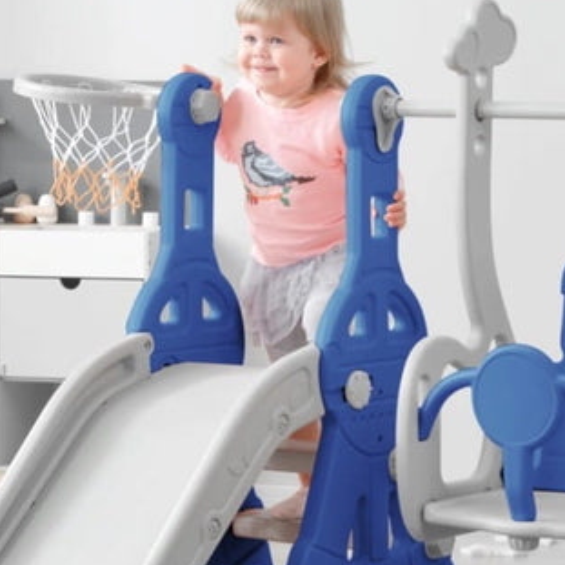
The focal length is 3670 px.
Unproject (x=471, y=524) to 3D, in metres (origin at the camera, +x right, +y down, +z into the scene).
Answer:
(0.28, 0.35, 5.35)

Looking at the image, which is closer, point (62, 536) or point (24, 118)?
point (62, 536)

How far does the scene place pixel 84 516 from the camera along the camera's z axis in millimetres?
5376

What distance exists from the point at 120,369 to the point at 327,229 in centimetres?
60

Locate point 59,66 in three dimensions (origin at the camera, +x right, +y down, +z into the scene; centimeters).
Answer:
(-49, -48, 809)

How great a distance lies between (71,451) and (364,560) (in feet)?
1.60

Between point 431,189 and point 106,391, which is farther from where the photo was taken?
point 431,189

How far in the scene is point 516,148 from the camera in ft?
25.0

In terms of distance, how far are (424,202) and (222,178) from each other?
0.48 meters

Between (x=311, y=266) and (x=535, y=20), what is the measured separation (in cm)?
153

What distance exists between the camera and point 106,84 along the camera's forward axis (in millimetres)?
6350

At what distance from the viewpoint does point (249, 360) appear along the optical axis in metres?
8.18

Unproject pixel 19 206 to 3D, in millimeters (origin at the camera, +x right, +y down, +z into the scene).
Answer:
(-577, -167, 8055)

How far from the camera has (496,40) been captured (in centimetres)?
573

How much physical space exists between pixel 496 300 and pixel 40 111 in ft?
8.07

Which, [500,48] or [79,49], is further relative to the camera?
[79,49]

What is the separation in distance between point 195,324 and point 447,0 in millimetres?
1918

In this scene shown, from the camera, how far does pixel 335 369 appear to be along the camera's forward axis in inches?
220

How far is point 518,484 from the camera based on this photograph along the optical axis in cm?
526

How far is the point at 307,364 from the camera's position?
217 inches

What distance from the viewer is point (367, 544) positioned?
5691mm
